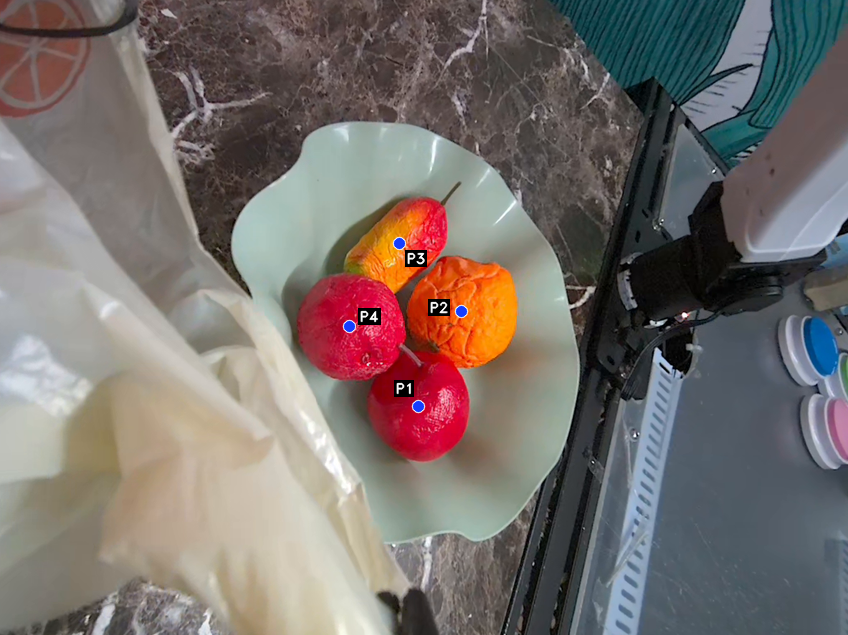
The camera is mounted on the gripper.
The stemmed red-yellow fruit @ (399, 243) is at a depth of 28.9 cm.
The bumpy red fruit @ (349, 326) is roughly 5.7 cm across.
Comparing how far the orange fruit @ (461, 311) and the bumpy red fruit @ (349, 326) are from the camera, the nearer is the bumpy red fruit.
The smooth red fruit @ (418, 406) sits 26.0 cm from the camera.
